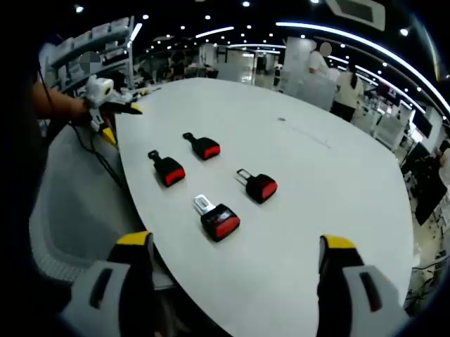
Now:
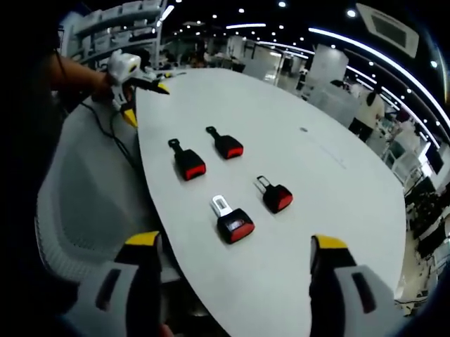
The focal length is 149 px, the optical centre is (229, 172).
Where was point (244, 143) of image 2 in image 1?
[219, 142]
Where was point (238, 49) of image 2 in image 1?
[210, 56]
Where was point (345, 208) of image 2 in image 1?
[337, 187]
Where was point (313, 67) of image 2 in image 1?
[286, 61]
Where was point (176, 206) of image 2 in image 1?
[160, 212]
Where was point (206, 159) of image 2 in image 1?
[184, 163]
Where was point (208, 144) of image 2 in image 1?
[186, 149]
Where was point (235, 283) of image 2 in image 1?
[229, 281]
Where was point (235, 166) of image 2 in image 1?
[214, 164]
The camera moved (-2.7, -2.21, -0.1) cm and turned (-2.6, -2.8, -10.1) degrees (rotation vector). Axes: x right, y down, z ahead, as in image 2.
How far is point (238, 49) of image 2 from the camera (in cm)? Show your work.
In image 1: (210, 56)
Lens distortion: too large to triangulate
Depth by eye ≈ 382.2 cm
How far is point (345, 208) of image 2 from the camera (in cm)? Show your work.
In image 1: (337, 187)
Lens distortion: too large to triangulate
Depth by eye ≈ 29.8 cm
